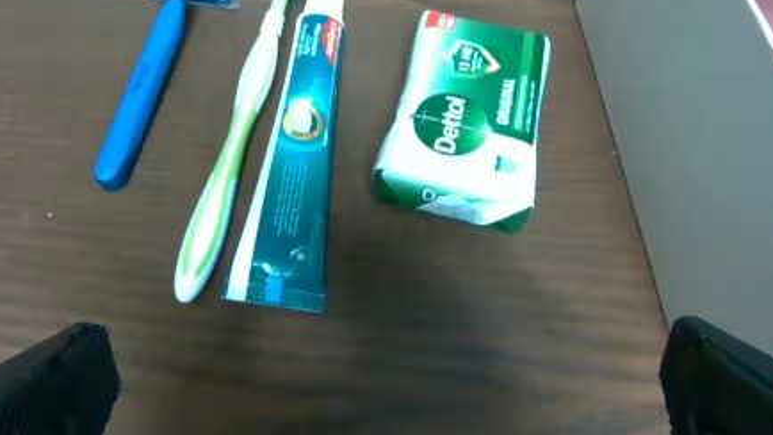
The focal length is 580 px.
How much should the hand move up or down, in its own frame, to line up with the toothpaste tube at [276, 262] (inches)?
2.0 inches down
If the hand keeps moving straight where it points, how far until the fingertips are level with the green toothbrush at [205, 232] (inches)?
3.9 inches
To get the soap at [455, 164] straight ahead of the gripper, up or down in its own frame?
down
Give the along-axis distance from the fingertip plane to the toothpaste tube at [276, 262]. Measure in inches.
3.5 inches
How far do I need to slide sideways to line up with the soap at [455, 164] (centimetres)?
2.9 centimetres to the right
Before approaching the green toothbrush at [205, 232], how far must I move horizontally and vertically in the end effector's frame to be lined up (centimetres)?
5.9 centimetres to the left and 4.5 centimetres down
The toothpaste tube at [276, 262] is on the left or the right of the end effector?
left
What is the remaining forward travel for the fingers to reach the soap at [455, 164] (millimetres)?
109 millimetres
